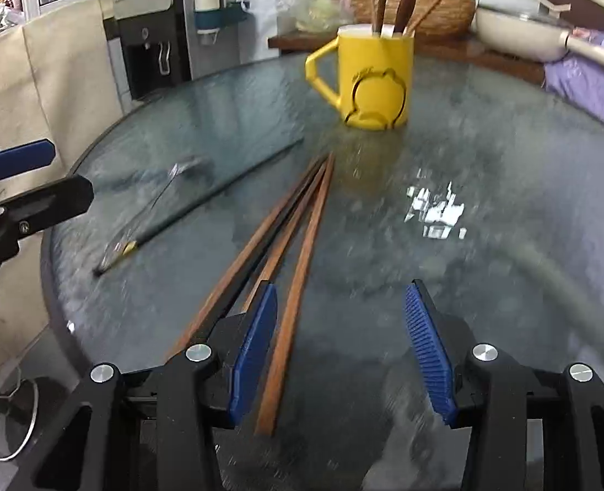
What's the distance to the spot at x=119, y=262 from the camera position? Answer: The distance from the camera to the spot at x=119, y=262 comes out to 22.9 centimetres.
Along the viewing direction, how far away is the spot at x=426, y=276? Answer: Seen from the camera, the spot at x=426, y=276 lies at a depth of 19.9 centimetres.
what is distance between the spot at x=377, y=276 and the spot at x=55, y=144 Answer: The spot at x=377, y=276 and the spot at x=55, y=144 sit about 112.2 centimetres from each other.
